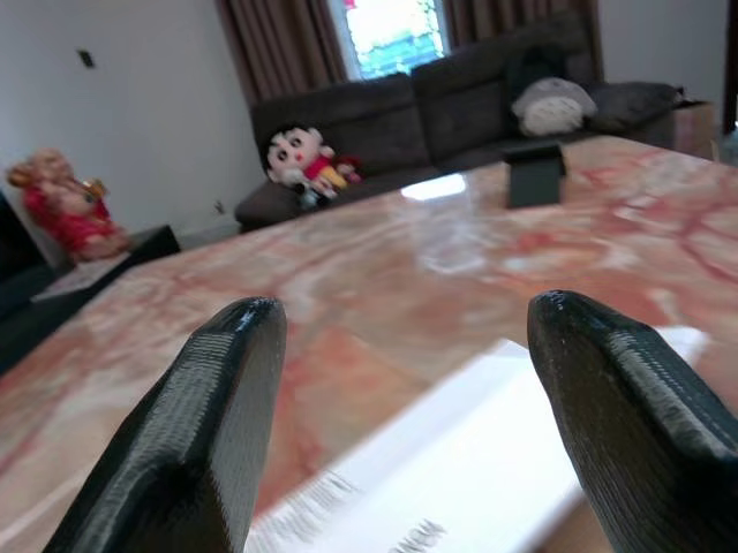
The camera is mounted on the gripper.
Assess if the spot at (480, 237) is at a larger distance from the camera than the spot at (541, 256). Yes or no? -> yes
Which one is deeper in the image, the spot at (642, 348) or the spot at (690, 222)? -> The spot at (690, 222) is more distant.
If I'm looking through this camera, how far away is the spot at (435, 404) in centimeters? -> The spot at (435, 404) sits about 28.0 cm away.
